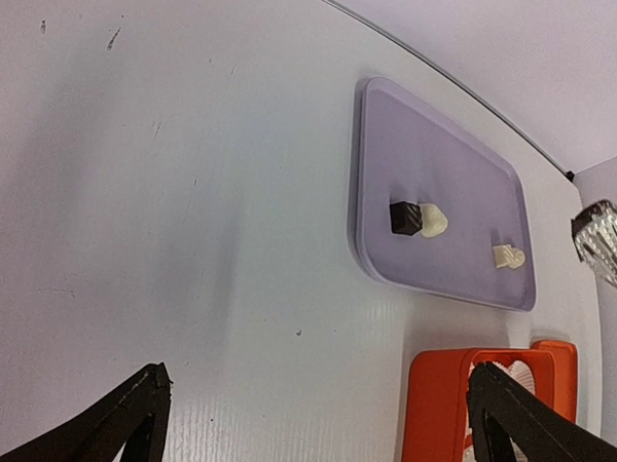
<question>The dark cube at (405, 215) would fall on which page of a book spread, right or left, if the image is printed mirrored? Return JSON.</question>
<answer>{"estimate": "left"}</answer>
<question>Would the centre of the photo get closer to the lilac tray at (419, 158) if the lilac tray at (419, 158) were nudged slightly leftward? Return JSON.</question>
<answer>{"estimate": "yes"}</answer>
